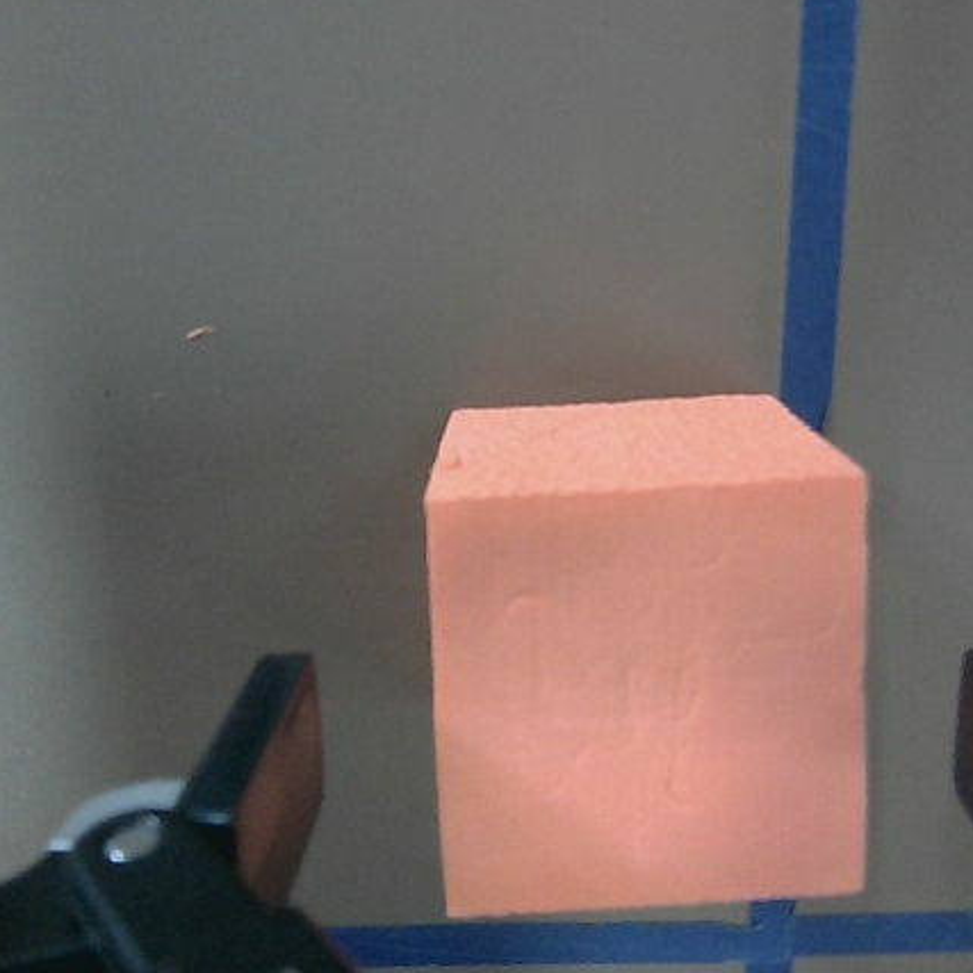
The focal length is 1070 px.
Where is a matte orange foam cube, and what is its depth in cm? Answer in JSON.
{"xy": [648, 561], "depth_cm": 14.1}
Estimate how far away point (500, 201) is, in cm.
19.0
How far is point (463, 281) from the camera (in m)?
0.19
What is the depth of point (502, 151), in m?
0.19
